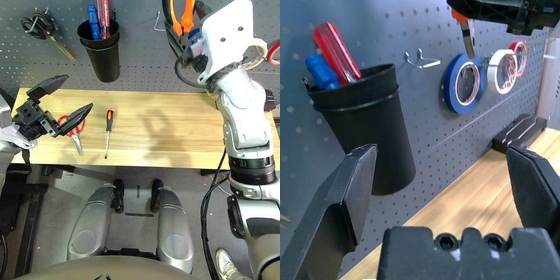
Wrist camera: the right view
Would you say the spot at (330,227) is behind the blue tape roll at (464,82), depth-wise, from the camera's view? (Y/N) N
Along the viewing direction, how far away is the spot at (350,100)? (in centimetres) about 18.2 centimetres
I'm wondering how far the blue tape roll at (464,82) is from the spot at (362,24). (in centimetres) about 23.8 centimetres
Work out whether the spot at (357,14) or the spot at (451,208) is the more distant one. the spot at (451,208)
